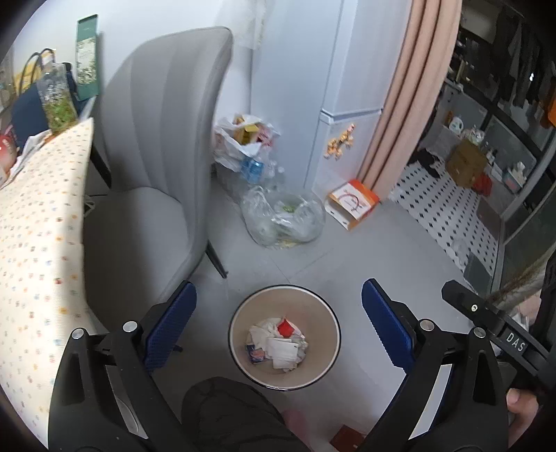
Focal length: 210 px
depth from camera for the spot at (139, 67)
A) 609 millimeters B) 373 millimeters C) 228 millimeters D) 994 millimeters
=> B
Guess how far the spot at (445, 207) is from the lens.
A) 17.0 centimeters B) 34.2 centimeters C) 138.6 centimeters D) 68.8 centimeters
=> C
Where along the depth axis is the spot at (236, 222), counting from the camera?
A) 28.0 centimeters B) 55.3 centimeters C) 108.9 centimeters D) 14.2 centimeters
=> C
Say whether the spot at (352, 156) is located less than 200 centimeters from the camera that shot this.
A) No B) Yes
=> B
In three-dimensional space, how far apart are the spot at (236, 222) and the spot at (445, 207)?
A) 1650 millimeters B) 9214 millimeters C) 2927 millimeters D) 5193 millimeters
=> A
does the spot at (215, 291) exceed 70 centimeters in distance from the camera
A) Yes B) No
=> A
